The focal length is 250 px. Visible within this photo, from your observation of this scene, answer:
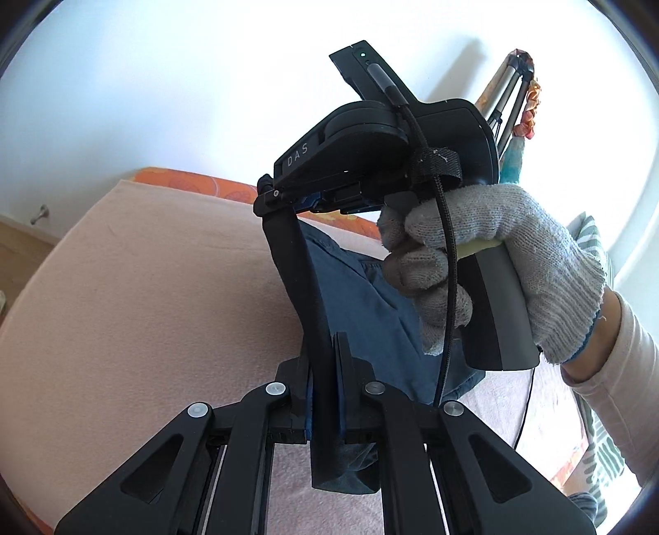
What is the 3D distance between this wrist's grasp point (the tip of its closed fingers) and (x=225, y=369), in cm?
8.6

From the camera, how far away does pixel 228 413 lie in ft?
0.22

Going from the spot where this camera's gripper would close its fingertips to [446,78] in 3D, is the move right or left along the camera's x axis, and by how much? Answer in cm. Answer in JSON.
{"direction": "right", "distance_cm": 19.9}

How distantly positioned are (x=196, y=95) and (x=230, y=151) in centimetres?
12.4

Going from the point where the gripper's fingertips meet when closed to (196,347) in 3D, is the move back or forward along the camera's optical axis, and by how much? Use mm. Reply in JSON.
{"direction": "forward", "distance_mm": 32}

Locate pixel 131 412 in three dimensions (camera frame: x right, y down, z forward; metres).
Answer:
(-0.121, 0.087, 0.106)

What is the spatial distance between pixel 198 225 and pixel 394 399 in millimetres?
267

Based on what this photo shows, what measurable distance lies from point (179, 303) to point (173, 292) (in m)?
0.01

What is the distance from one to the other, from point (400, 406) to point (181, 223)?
0.914 ft

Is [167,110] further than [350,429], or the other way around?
[167,110]

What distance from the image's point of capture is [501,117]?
29.0 cm

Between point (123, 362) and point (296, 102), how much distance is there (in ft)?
1.30

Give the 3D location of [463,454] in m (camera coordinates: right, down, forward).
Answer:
(0.036, 0.047, 0.046)

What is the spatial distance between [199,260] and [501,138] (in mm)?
474

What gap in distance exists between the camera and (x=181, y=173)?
1.144 ft

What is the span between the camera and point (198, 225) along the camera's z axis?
0.26 m

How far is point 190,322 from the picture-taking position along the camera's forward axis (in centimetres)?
17.5

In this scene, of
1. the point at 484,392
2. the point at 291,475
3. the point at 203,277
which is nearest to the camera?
the point at 291,475

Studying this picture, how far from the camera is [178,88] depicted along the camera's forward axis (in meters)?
0.28

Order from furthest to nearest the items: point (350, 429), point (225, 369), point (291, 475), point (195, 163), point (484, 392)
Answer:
point (195, 163)
point (484, 392)
point (225, 369)
point (291, 475)
point (350, 429)

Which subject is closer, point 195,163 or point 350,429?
point 350,429

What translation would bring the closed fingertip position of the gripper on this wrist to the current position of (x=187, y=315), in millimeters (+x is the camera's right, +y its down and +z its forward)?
(-109, -2, 47)

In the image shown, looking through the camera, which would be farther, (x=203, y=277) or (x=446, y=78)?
(x=446, y=78)

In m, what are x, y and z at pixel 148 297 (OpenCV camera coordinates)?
(-0.145, 0.020, 0.170)

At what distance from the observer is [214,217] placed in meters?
0.28

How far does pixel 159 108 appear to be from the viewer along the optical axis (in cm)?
29.9

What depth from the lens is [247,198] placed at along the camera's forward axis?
0.35 meters
